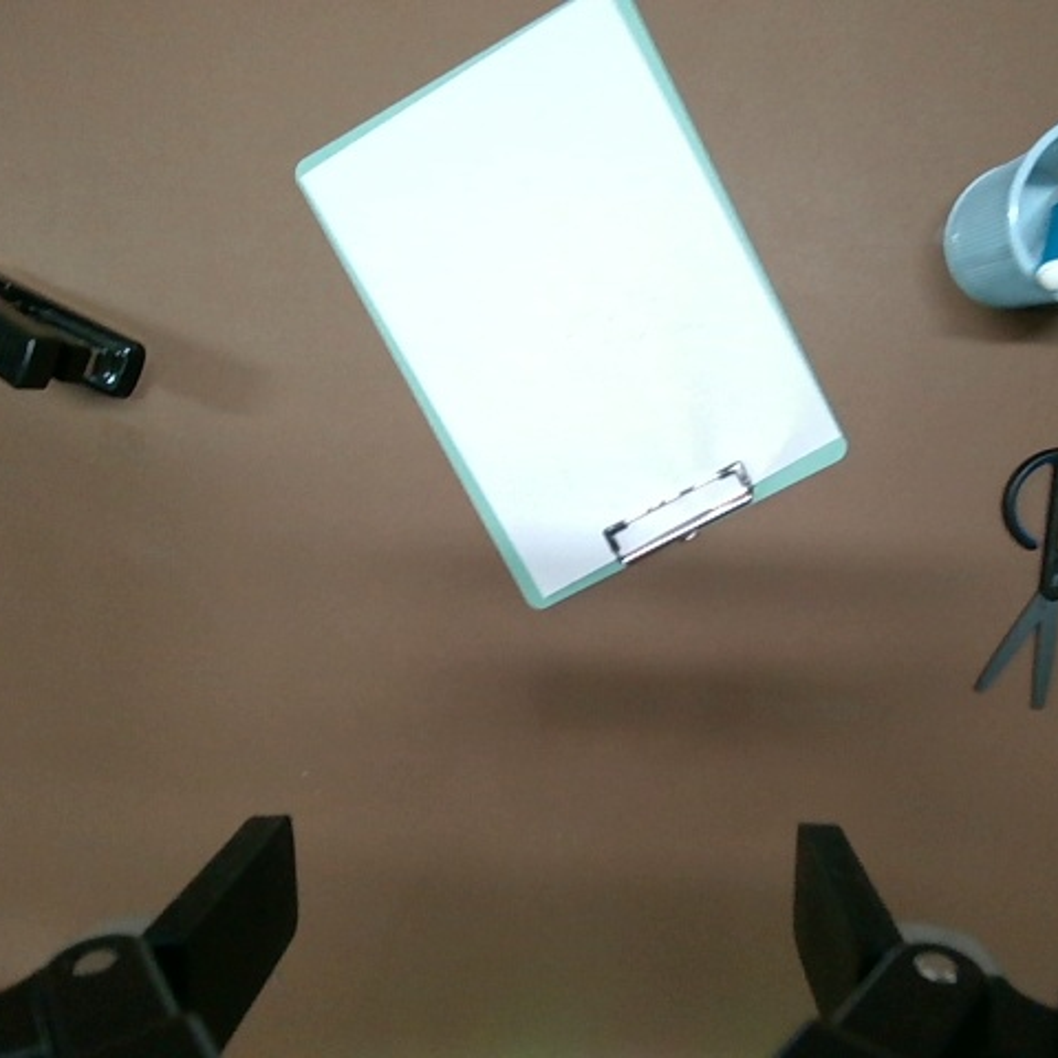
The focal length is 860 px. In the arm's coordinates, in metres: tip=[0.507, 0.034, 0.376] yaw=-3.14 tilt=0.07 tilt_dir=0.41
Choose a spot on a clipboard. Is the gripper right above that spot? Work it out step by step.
Clipboard: pixel (532, 225)
Spot straight below the gripper: (626, 542)
Error right in the picture ≈ -0.056 m
Error up in the picture ≈ 0.191 m
Picture right, in the arm's axes = (cos(yaw), sin(yaw)) = (cos(-3.14), sin(-3.14)) = (-1.000, -0.002)
Picture up, in the arm's axes = (-sin(yaw), cos(yaw)) = (0.002, -1.000)
Move = error right × picture right + error up × picture up = -0.056 × (-1.000, -0.002) + 0.191 × (0.002, -1.000) = (0.056, -0.191) m
Goal = tip + move = (0.507, 0.034) + (0.056, -0.191) = (0.563, -0.157) m
Distance to move = √(0.056² + (-0.191)²) = 0.199 m
Lined up (within 0.02 m)? 0.199 ≥ 0.02, so no
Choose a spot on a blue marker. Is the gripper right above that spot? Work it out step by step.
Blue marker: pixel (1056, 263)
Spot straight below the gripper: (626, 542)
Error right in the picture ≈ 0.202 m
Error up in the picture ≈ 0.148 m
Picture right, in the arm's axes = (cos(yaw), sin(yaw)) = (cos(-3.14), sin(-3.14)) = (-1.000, -0.002)
Picture up, in the arm's axes = (-sin(yaw), cos(yaw)) = (0.002, -1.000)
Move = error right × picture right + error up × picture up = 0.202 × (-1.000, -0.002) + 0.148 × (0.002, -1.000) = (-0.202, -0.148) m
Goal = tip + move = (0.507, 0.034) + (-0.202, -0.148) = (0.305, -0.114) m
Distance to move = √((-0.202)² + (-0.148)²) = 0.250 m
Lined up (within 0.02 m)? 0.250 ≥ 0.02, so no
